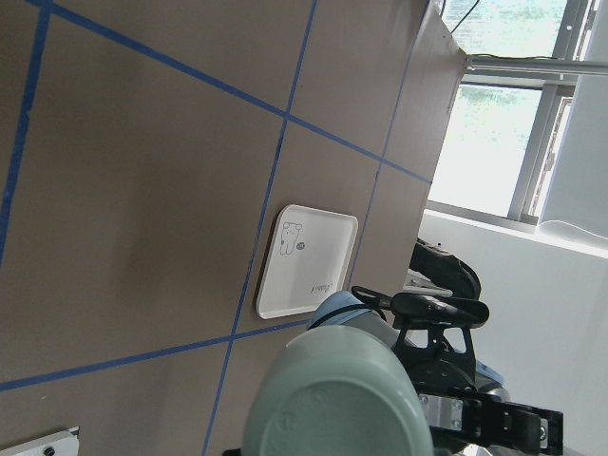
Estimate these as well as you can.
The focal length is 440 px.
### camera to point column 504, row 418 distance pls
29 cm.

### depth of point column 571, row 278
212 cm.

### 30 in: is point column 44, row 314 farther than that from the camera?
No.

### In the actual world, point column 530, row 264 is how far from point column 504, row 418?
220 cm.

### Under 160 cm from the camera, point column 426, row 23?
Yes.

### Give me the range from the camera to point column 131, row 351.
62 cm.

